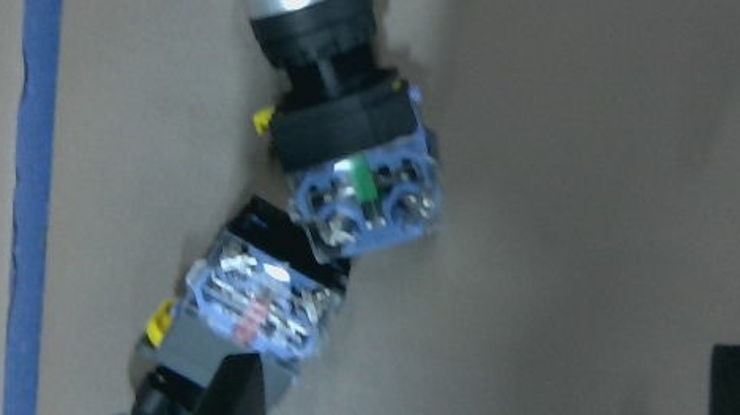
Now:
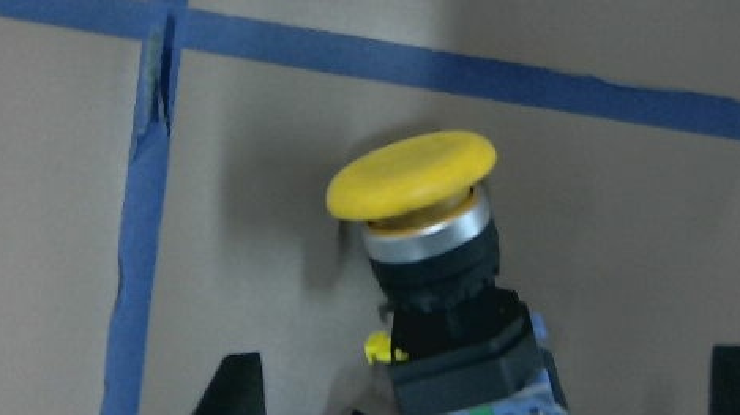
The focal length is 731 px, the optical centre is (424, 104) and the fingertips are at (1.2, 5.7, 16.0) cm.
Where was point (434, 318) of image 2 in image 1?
[309, 73]
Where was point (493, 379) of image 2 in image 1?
[366, 129]
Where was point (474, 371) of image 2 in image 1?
[347, 122]
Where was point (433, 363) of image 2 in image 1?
[308, 115]
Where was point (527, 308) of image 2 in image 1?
[408, 81]
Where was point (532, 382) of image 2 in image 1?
[403, 134]
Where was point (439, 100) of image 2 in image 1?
out of view
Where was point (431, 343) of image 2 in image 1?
[308, 98]
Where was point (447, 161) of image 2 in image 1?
out of view
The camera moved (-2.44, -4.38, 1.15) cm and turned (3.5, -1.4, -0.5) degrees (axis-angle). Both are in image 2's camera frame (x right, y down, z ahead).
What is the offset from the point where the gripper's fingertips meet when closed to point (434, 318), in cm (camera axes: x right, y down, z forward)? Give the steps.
Match in image 1: (309, 73)
Lens distortion: small
Without the rotation = (309, 73) rotated by (-3.5, 1.4, 0.5) degrees = (327, 117)
Disparity in y = 117 - 318 = -201 px
Pixels from centre = 117 - 104 = 13 px
Depth = (focal length × move down - pixels from centre × move ahead) / disparity = (731 × (-4.38) - 13 × 1.15) / (-201) = (-3201.78 - 14.95) / (-201) = -3216.73 / (-201) = 16.0 cm
Right of the camera = (x - centre x) × depth / focal length = (434 - 424) × 16.0 / 731 = 0.2 cm
Down from the camera = (y - centre y) × depth / focal length = (318 - 104) × 16.0 / 731 = 4.7 cm
From the fingertips = (right, down, depth) - fingertips = (0.2, 4.7, 16.0) - (1.2, 5.7, 16.0) = (-1.0, -1.0, 0.0) cm
Between the fingers? maybe
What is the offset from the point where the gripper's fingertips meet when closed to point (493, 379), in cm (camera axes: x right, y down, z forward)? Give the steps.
Match in image 1: (366, 129)
Lens distortion: small
Without the rotation = (366, 129) rotated by (-3.5, 1.4, 0.5) degrees = (383, 173)
Disparity in y = 173 - 379 = -206 px
Pixels from centre = 173 - 104 = 69 px
Depth = (focal length × move down - pixels from centre × move ahead) / disparity = (731 × (-4.38) - 69 × 1.15) / (-206) = (-3201.78 - 79.35) / (-206) = -3281.13 / (-206) = 15.9 cm
Right of the camera = (x - centre x) × depth / focal length = (493 - 424) × 15.9 / 731 = 1.5 cm
Down from the camera = (y - centre y) × depth / focal length = (379 - 104) × 15.9 / 731 = 6.0 cm
From the fingertips = (right, down, depth) - fingertips = (1.5, 6.0, 15.9) - (1.2, 5.7, 16.0) = (0.3, 0.3, -0.1) cm
Between the fingers? yes
